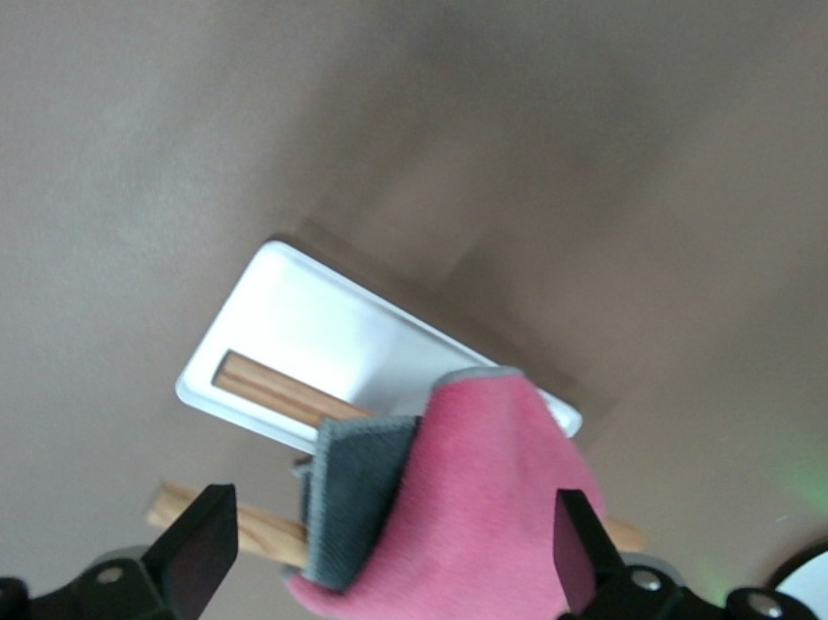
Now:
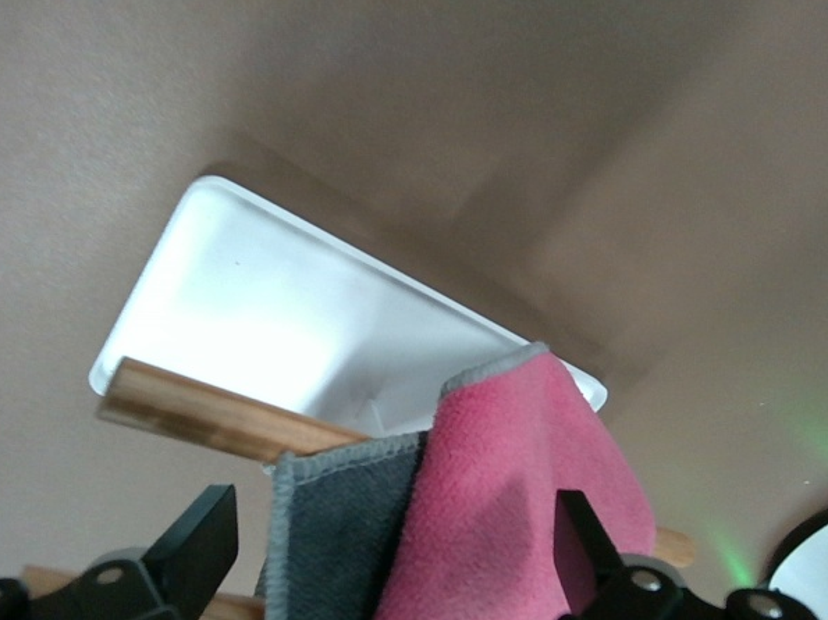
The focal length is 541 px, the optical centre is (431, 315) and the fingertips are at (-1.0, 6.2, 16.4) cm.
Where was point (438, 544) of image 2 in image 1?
[427, 487]
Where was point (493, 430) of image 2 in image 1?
[466, 413]
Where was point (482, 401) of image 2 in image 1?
[459, 393]
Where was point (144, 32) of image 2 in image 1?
[238, 148]
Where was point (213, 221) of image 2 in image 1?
[274, 274]
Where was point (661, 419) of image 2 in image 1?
[635, 446]
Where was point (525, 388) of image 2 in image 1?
[495, 392]
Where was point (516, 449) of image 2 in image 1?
[484, 430]
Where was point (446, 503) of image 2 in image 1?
[431, 459]
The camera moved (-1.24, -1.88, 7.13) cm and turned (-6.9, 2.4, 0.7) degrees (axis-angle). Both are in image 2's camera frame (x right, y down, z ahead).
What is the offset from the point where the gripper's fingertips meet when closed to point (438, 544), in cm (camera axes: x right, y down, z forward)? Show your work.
Same point in image 1: (427, 487)
Lens distortion: small
Without the rotation = (427, 487) rotated by (6.9, -2.4, -0.7) degrees = (406, 418)
Shift in y = 418 - 544 = -126 px
Pixels from centre = 418 - 315 = 103 px
Depth = (focal length · move down - pixels from centre · move ahead) / shift = (541 · (-1.88) - 103 · 7.13) / (-126) = (-1017.08 - 734.39) / (-126) = -1751.47 / (-126) = 13.9 cm
Right of the camera = (x - centre x) · depth / focal length = (438 - 431) · 13.9 / 541 = 0.2 cm
Down from the camera = (y - centre y) · depth / focal length = (544 - 315) · 13.9 / 541 = 5.9 cm
From the fingertips = (right, down, depth) - fingertips = (0.2, 5.9, 13.9) - (-1.0, 6.2, 16.4) = (1.2, -0.3, -2.5) cm
Would the fingertips close on that exact spot? yes
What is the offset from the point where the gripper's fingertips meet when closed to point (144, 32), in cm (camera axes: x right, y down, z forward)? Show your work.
Same point in image 1: (238, 148)
Lens distortion: small
Without the rotation = (238, 148) rotated by (6.9, -2.4, -0.7) degrees = (200, 73)
Shift in x = 200 - 144 = 56 px
Pixels from centre = 200 - 431 = -231 px
Depth = (focal length · move right - pixels from centre · move ahead) / shift = (541 · (-1.24) - (-231) · 7.13) / 56 = (-670.84 - (-1647.03)) / 56 = 976.19 / 56 = 17.4 cm
Right of the camera ≈ -9.3 cm
Down from the camera ≈ -9.2 cm
From the fingertips = (right, down, depth) - fingertips = (-9.3, -9.2, 17.4) - (-1.0, 6.2, 16.4) = (-8.3, -15.4, 1.0) cm
Would the fingertips close on that exact spot? no
